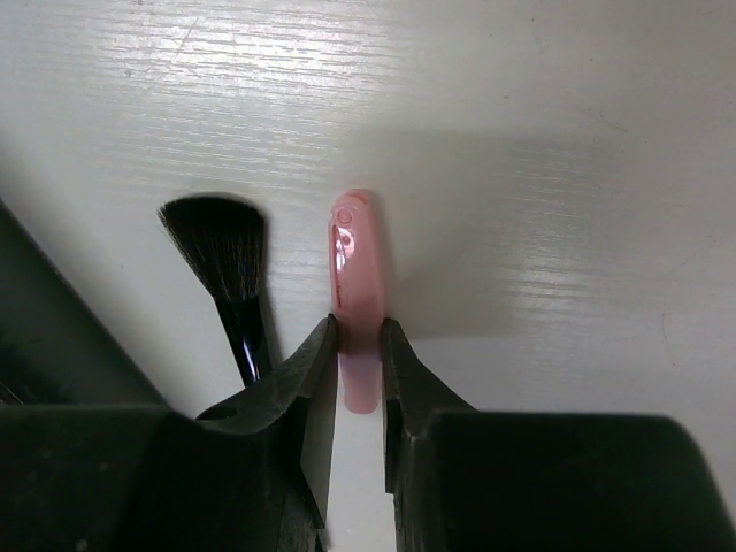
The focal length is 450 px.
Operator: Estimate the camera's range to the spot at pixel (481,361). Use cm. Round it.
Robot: Looks like 15 centimetres.
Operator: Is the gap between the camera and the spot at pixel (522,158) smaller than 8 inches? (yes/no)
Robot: Yes.
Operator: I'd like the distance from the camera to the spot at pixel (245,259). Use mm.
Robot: Its depth is about 135 millimetres.
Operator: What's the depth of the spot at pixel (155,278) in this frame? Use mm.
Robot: Roughly 148 millimetres from the viewpoint.
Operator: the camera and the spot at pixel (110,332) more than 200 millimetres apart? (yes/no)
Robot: No.
